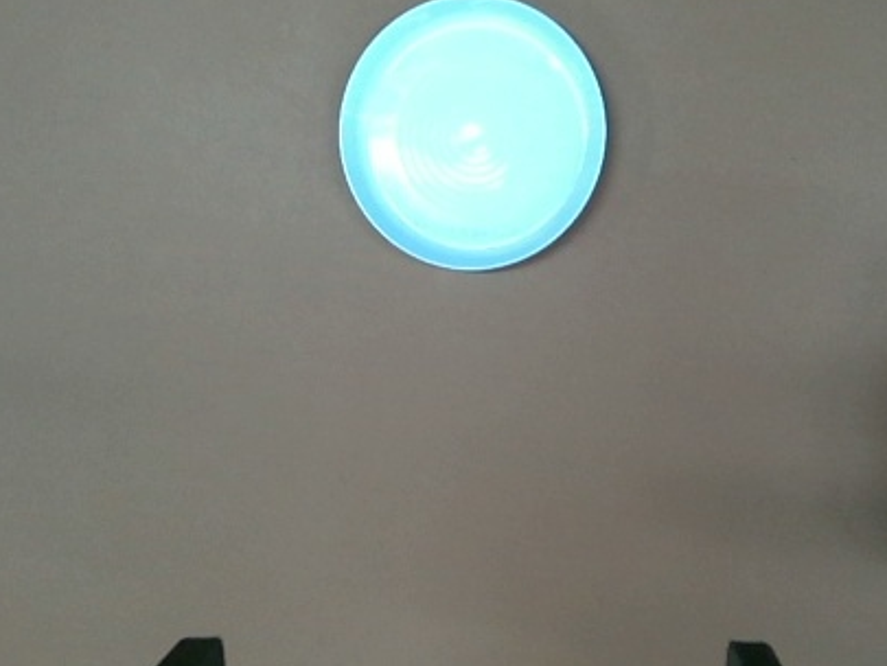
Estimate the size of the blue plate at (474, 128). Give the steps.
True size ≈ 18.6 cm
Edges: (376, 227), (568, 35)
Size in pixels = sqrt((568 - 376)^2 + (227 - 35)^2) = 272 px
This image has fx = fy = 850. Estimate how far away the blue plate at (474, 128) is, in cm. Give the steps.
Depth = focal length * true size / size in pixels = 850 * 18.6 / 272 = 58.1 cm
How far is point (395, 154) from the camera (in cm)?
60.0
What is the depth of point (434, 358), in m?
0.623
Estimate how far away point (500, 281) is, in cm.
61.1
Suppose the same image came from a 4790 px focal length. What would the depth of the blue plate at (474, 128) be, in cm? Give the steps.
Depth = focal length * true size / size in pixels = 4790 * 18.6 / 272 = 327.6 cm
